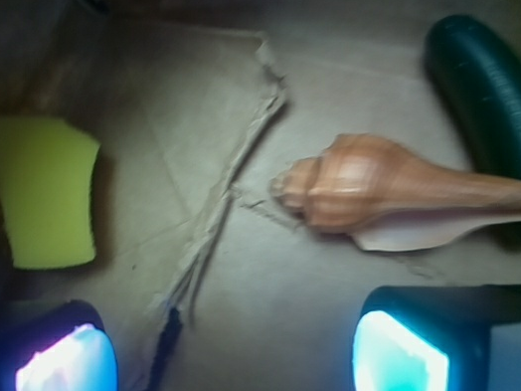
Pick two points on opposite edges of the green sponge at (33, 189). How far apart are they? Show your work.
Real span ≈ 5.4 cm
Edge pixels: (33, 116), (33, 269)
Span in pixels = 269 − 116 = 153 px
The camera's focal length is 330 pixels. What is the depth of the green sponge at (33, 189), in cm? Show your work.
Depth = focal length × real span ÷ span in pixels = 330 × 5.4 ÷ 153 = 11.6 cm
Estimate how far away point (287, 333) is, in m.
0.112
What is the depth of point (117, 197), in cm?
13.4
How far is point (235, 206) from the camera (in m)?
0.122
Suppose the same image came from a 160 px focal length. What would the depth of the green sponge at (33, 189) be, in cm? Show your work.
Depth = focal length × real span ÷ span in pixels = 160 × 5.4 ÷ 153 = 5.6 cm
